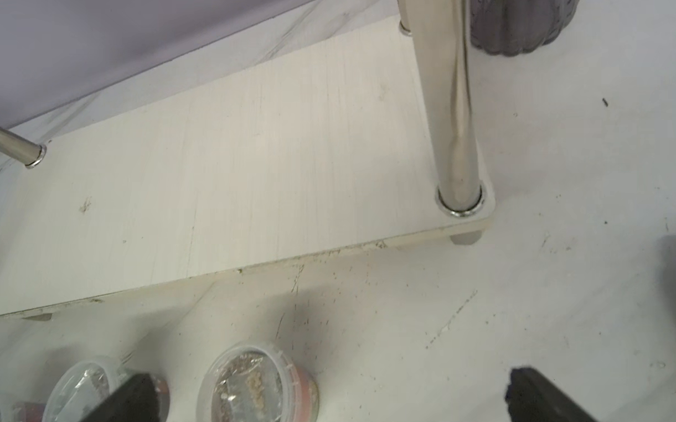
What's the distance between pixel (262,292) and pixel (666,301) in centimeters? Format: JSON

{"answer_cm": 29.4}

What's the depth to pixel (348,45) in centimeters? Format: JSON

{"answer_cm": 33.6}

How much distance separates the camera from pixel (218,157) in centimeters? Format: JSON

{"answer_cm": 33.7}

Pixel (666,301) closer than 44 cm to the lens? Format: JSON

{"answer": true}

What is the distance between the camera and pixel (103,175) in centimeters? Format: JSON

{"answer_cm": 38.3}

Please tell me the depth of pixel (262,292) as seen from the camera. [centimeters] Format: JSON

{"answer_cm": 34.4}

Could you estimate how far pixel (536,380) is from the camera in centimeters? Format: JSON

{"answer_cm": 8.7}

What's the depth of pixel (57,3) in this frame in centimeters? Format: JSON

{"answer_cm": 48.2}

